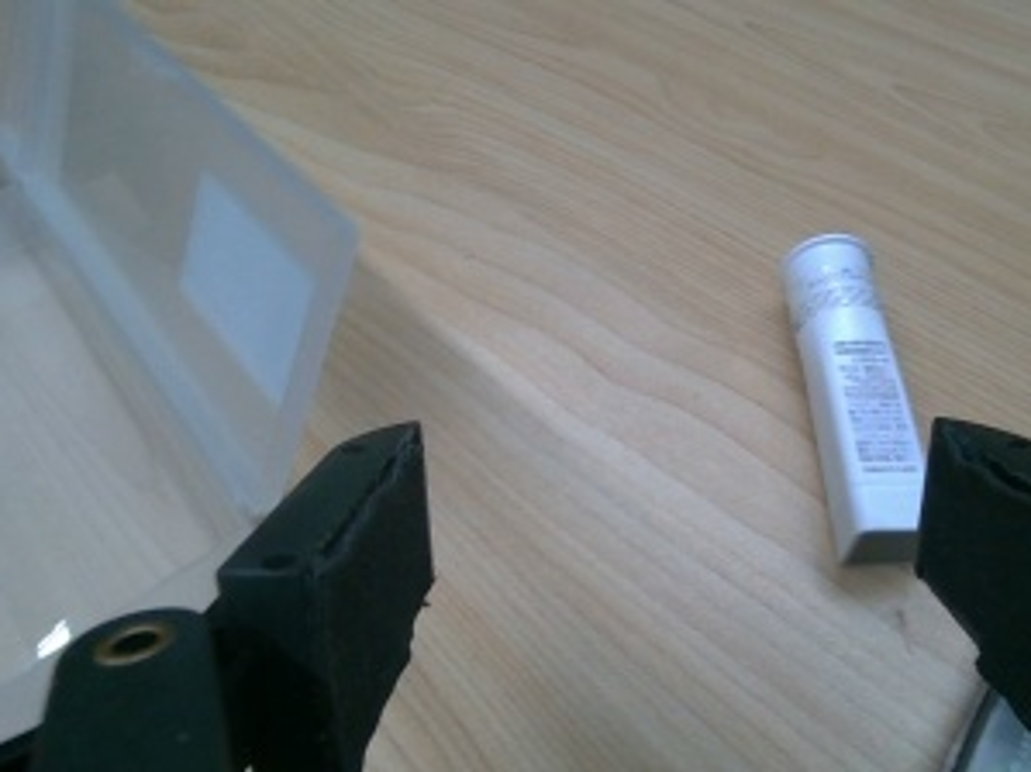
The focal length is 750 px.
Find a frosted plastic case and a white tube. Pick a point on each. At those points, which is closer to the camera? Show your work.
Frosted plastic case: at (39, 429), depth ~ 20.4 cm
White tube: at (870, 456), depth ~ 16.9 cm
Compare the depths: 16.9 < 20.4
Closer to the camera: white tube
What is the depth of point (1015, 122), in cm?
28.2
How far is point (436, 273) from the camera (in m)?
0.24
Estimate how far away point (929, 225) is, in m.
0.25
